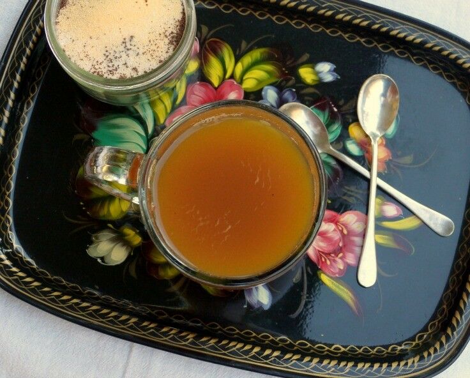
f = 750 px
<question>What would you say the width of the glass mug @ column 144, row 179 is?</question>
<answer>Roughly 89 millimetres</answer>
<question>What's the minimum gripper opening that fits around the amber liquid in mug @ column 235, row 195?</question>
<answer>Roughly 84 millimetres</answer>
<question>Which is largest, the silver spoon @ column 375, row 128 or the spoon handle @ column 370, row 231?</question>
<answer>The silver spoon</answer>
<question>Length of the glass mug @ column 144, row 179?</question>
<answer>Roughly 126 millimetres</answer>
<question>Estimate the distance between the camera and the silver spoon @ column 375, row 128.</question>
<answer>Roughly 426 millimetres</answer>
